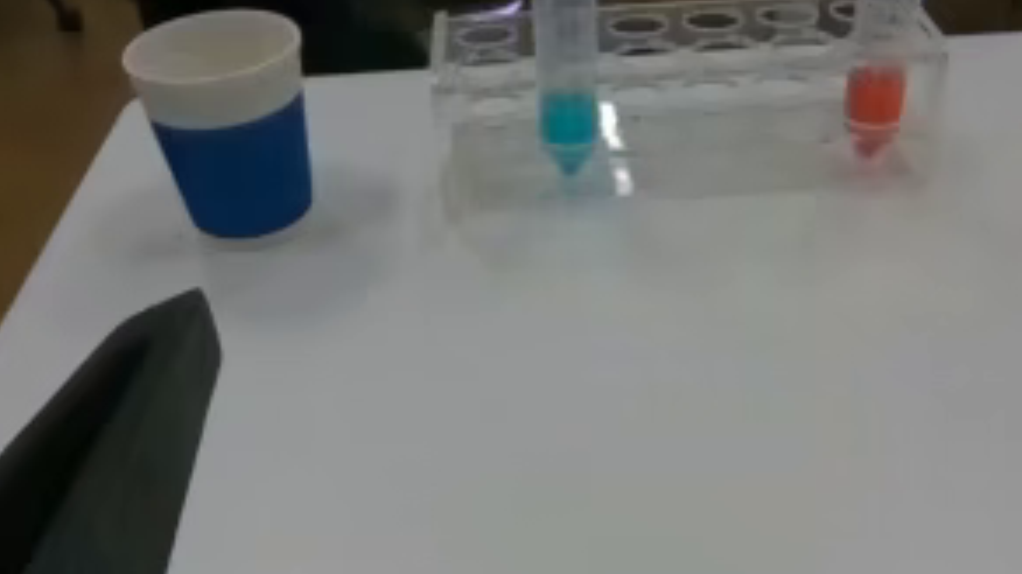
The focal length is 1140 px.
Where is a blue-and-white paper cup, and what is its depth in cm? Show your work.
Pixel: (236, 183)
Edge pixels: (209, 15), (226, 235)
Size in the image = sqrt((226 - 209)**2 + (235 - 15)**2) = 221 px
Physical size ~ 10.2 cm
Depth = focal length * physical size / size in the image = 1140 * 10.2 / 221 = 52.6 cm
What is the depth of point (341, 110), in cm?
64.1
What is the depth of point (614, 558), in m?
0.383
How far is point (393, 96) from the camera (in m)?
0.649
